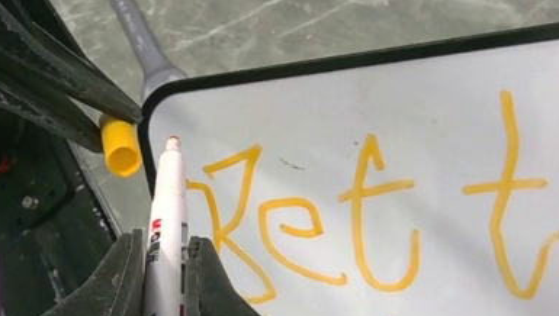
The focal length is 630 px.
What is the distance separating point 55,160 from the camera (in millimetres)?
512

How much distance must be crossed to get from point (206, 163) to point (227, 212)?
0.97 inches

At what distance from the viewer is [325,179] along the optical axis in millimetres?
270

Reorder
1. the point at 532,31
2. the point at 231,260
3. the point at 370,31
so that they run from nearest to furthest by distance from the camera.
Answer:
1. the point at 532,31
2. the point at 231,260
3. the point at 370,31

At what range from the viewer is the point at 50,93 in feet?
0.634

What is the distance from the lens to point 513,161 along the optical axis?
0.246 metres

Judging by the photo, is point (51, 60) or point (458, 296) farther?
point (458, 296)

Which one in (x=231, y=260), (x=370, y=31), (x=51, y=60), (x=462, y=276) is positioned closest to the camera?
(x=51, y=60)

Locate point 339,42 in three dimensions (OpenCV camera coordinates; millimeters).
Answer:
(41, -82, 460)

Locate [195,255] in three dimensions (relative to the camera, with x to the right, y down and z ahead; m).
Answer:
(-0.017, 0.020, 0.124)

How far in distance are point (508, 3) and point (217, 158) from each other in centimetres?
24.6

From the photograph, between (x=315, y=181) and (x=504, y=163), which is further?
(x=315, y=181)

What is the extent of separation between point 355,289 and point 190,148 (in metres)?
0.095

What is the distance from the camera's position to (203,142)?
282 millimetres

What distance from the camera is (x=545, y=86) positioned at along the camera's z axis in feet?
0.771

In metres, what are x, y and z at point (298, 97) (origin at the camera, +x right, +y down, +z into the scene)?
(0.007, -0.025, 0.263)

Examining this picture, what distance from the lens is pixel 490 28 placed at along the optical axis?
0.426 metres

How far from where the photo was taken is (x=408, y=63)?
0.808 feet

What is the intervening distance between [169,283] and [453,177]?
166 mm

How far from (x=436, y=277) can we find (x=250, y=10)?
292 mm

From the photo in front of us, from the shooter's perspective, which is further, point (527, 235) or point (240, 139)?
point (240, 139)

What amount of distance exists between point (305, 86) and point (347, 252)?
0.243 feet

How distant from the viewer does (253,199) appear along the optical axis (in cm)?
28.3
